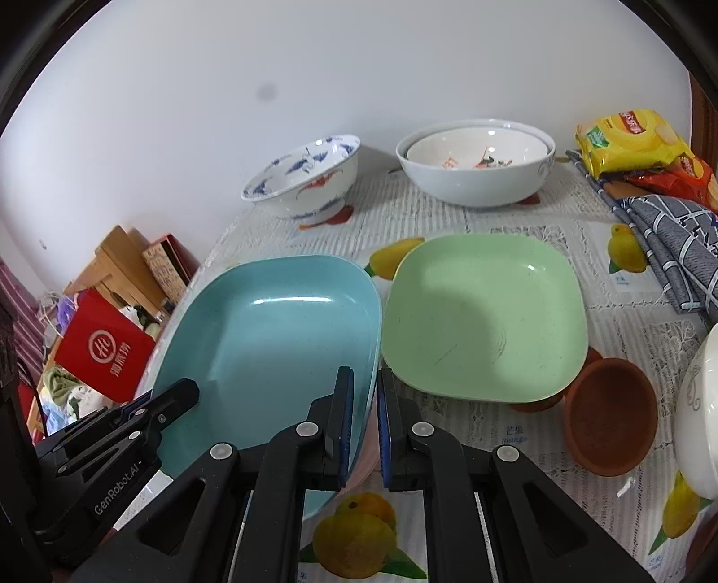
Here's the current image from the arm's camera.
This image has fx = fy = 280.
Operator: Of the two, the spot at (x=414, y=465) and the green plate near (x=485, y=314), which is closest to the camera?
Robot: The spot at (x=414, y=465).
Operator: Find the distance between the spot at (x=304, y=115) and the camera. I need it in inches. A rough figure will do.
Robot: About 14 in.
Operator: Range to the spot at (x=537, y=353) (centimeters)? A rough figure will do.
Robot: About 16 cm.
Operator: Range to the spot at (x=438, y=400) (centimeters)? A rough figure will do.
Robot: About 17 cm.
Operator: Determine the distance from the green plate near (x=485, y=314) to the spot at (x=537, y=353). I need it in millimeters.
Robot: About 52 mm.
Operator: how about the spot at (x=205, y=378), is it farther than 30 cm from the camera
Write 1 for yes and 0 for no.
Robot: 0
